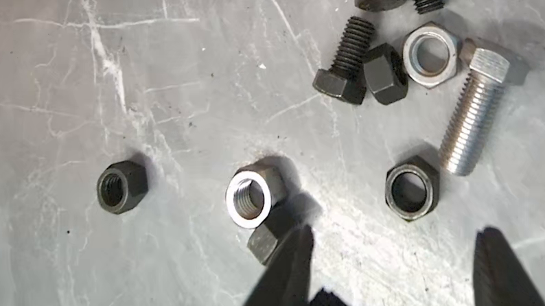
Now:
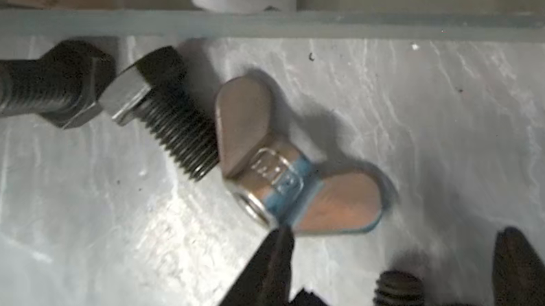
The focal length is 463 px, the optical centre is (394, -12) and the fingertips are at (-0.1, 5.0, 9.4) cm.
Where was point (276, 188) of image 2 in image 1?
out of view
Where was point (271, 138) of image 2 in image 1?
out of view
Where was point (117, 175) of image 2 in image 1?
out of view
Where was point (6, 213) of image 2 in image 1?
[169, 7]
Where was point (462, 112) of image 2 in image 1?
out of view
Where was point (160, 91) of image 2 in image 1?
out of view
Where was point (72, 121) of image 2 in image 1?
out of view
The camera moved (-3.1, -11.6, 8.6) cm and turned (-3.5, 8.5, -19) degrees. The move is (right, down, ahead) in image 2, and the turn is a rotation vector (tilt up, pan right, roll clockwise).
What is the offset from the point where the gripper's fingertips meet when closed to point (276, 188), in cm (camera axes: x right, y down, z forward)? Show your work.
In image 1: out of view, so can't triangulate
Depth by eye ≈ 11.6 cm
Right of the camera ≈ -2.9 cm
Down from the camera ≈ 4.7 cm
From the fingertips = (right, down, depth) − fingertips = (-2.9, 4.7, 11.6) − (-0.1, 5.0, 9.4) = (-2.8, -0.3, 2.2) cm
Between the fingers? no
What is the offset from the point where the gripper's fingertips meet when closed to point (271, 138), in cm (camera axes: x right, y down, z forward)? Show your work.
In image 1: out of view, so can't triangulate
Depth by eye ≈ 12.6 cm
Right of the camera ≈ -3.3 cm
Down from the camera ≈ 3.8 cm
From the fingertips = (right, down, depth) − fingertips = (-3.3, 3.8, 12.6) − (-0.1, 5.0, 9.4) = (-3.2, -1.2, 3.2) cm
Between the fingers? no
